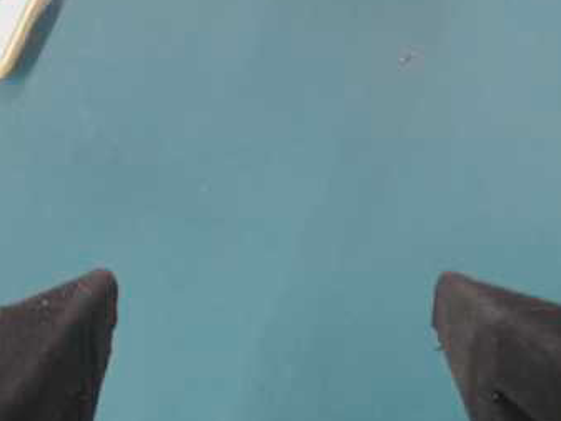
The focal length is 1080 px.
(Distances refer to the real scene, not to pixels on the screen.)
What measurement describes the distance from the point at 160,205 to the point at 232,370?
0.119 feet

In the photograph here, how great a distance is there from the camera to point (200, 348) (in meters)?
0.215

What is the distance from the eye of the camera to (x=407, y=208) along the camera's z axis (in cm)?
23.0

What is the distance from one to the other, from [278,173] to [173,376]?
1.85 inches

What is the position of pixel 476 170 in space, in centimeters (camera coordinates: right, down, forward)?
(4.2, -0.8, 23.5)

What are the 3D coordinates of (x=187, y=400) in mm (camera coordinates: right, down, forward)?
(-18, 38, 213)

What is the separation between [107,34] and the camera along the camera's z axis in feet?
0.723

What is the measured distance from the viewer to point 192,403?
0.213 m

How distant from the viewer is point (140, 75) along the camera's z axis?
221mm

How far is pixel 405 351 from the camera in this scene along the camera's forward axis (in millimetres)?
225

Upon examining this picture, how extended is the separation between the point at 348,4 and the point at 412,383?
0.081 metres

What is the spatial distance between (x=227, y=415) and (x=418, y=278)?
0.163ft

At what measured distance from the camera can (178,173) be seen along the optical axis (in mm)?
219

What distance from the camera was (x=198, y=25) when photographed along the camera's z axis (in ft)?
0.739

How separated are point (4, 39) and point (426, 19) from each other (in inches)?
3.55

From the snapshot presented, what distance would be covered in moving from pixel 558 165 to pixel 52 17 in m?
0.112

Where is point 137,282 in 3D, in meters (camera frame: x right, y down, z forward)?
(-0.028, 0.014, 0.214)

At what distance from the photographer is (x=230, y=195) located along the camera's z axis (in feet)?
0.726
